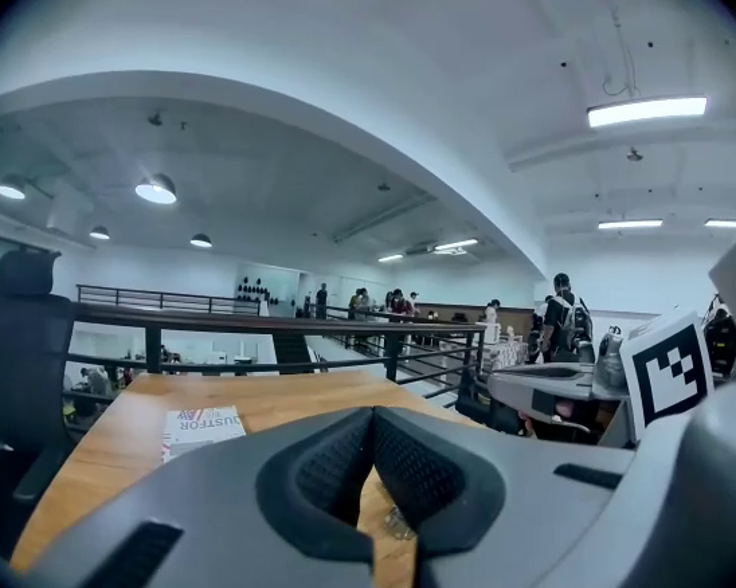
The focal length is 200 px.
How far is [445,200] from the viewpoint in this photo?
199.1 centimetres

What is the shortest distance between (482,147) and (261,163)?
155.58 inches

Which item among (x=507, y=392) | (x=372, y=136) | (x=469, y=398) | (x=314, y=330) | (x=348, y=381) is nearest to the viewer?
(x=507, y=392)

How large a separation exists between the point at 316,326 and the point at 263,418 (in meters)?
0.58

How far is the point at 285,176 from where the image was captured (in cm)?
403.3

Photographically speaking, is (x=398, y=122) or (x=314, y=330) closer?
(x=314, y=330)

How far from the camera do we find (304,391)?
0.70m

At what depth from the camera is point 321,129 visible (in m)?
1.19

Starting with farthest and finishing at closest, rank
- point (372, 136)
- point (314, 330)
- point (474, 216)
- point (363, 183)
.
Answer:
point (363, 183) → point (474, 216) → point (372, 136) → point (314, 330)

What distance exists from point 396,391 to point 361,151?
5.389ft

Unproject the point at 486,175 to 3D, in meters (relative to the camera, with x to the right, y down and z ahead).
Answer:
(1.552, -1.600, 2.267)

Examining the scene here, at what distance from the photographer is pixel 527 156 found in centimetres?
232.4

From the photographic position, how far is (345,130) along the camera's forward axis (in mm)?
1203

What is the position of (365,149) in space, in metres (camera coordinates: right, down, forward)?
(-0.020, -1.105, 1.386)

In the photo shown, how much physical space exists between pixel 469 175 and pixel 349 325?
7.026 feet

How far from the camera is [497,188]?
2461 millimetres

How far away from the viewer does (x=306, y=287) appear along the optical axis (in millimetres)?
6674

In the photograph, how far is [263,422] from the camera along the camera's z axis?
45.8 cm

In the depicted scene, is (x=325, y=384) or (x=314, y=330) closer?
(x=325, y=384)

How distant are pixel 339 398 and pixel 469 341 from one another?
72.93 inches

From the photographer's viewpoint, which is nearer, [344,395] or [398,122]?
[344,395]

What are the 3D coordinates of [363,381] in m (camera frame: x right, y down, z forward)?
(-0.023, 0.407, 0.886)

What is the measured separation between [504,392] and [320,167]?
4606mm
